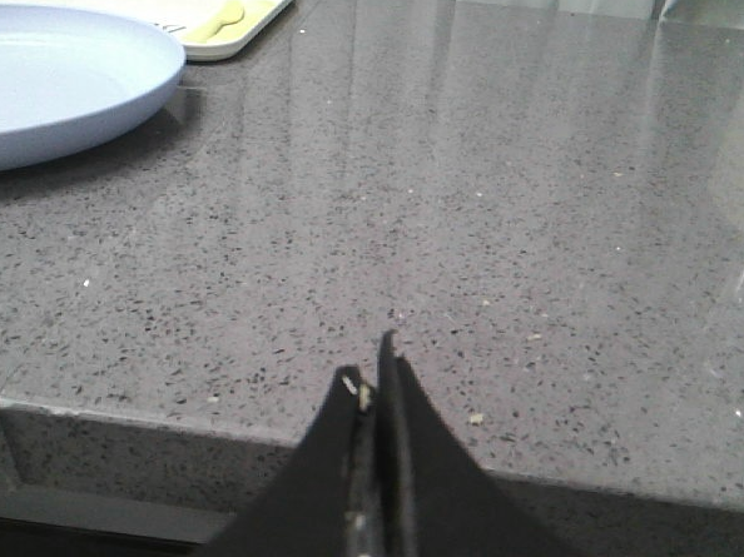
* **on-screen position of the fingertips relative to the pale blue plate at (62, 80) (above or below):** below
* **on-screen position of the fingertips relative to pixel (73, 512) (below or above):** above
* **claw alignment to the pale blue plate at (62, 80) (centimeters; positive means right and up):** (-19.0, 3.0)
